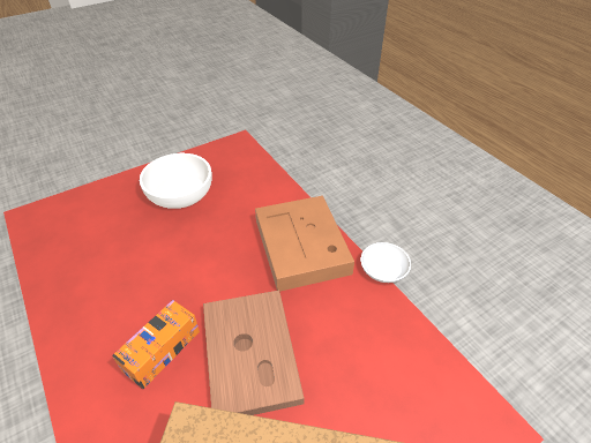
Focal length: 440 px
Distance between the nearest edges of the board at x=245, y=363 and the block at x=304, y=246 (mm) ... 7 millimeters
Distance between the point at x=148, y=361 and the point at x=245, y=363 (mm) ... 89 millimeters
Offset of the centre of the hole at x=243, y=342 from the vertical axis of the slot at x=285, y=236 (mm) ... 139 millimeters
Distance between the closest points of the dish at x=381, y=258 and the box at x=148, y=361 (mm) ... 193 millimeters
